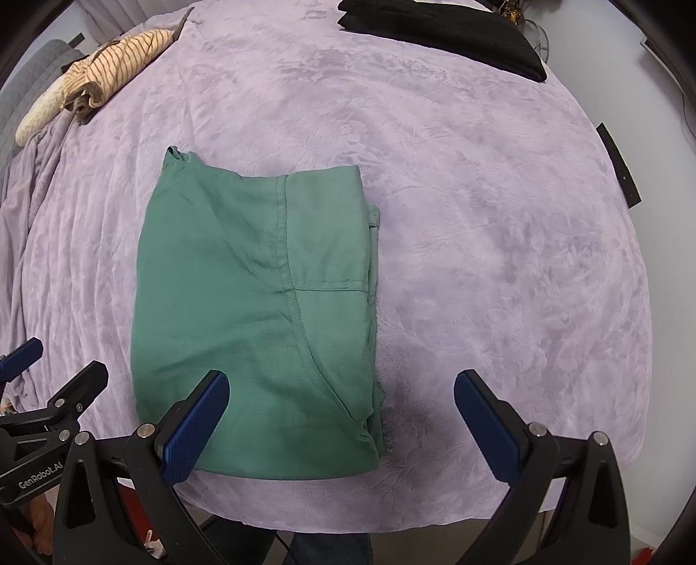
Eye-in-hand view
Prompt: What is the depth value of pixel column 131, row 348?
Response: 24.2 centimetres.

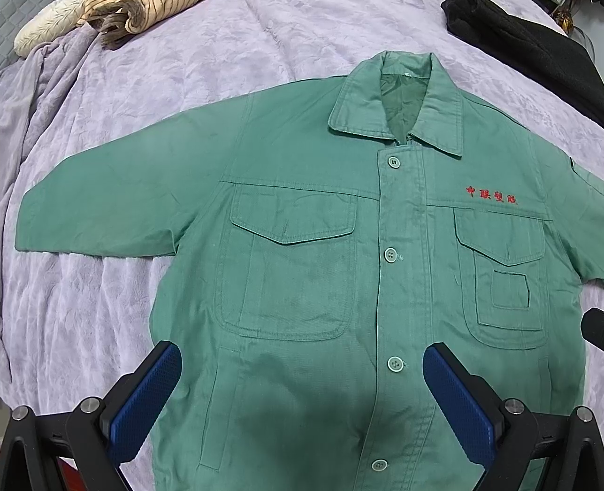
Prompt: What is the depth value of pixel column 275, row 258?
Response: 28.7 centimetres.

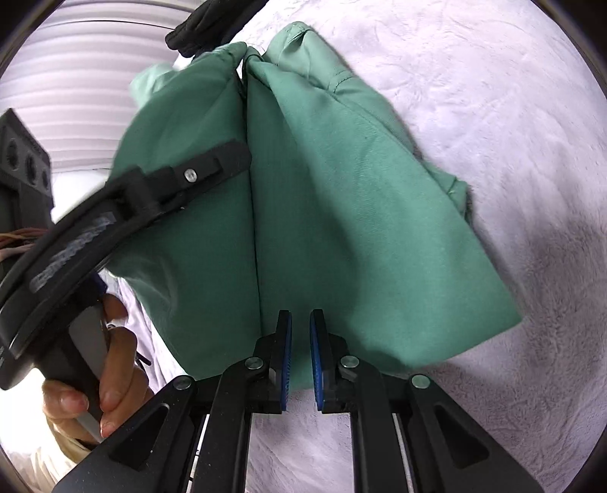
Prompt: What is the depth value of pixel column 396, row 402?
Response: 6.5 centimetres.

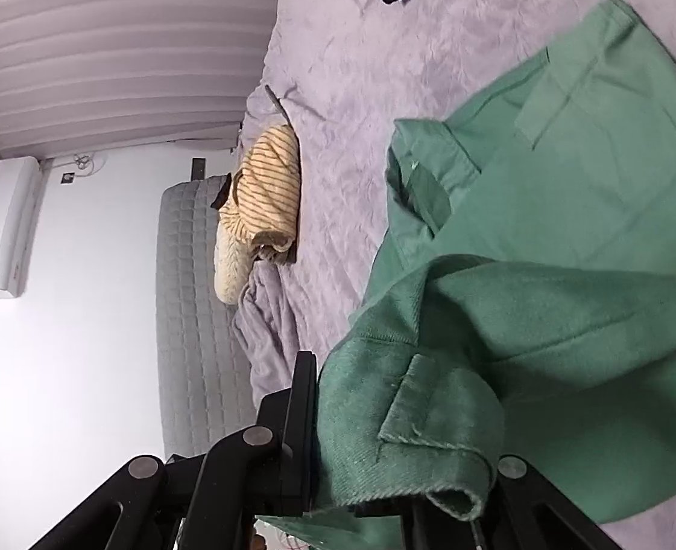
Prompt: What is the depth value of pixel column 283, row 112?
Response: 90.3 centimetres.

